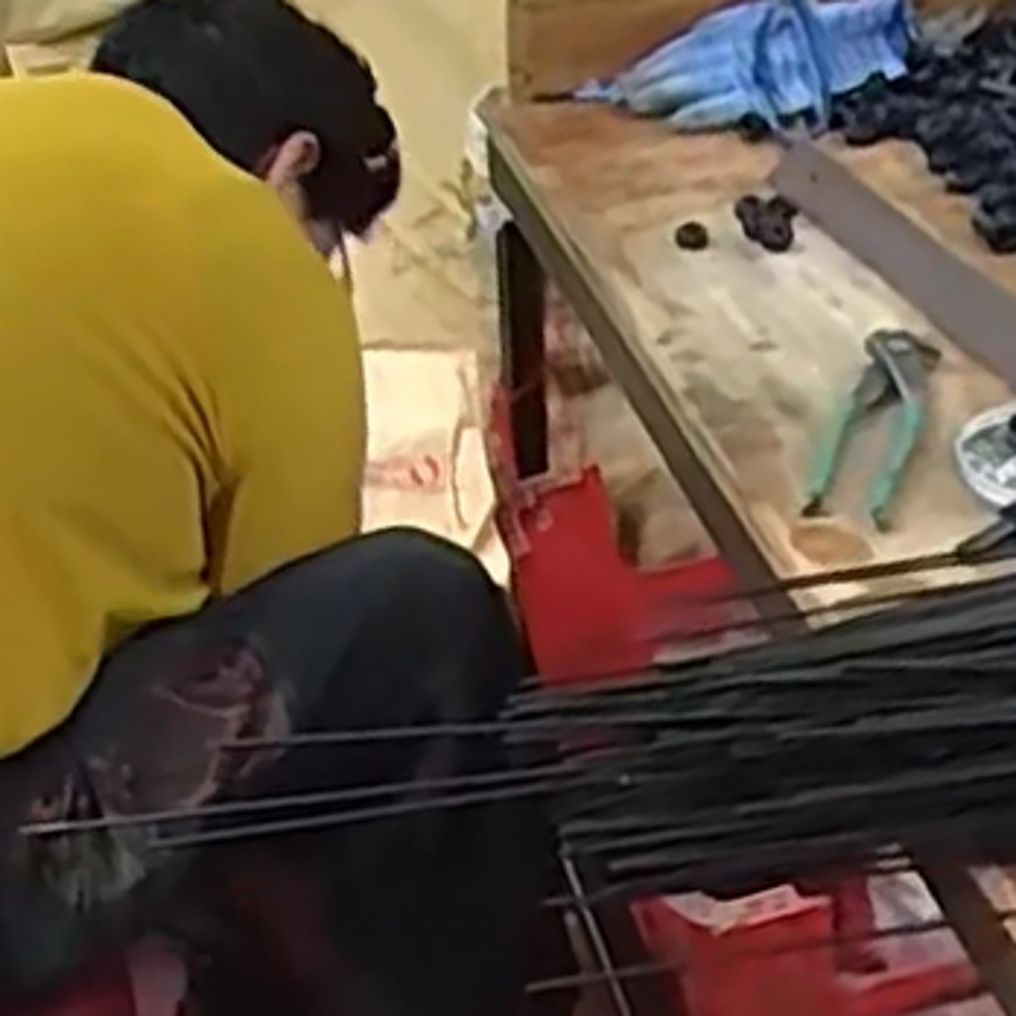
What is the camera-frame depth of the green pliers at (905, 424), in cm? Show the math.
Opposite edges: (890, 329), (823, 514)
True size parallel to the image plane ≈ 9.3 cm
Size in pixels = √((890 - 823)² + (514 - 329)²) = 197 px
Focal length ≈ 1760 px
Distance = focal length × true size / size in pixels = 1760 × 9.3 / 197 = 83.1 cm
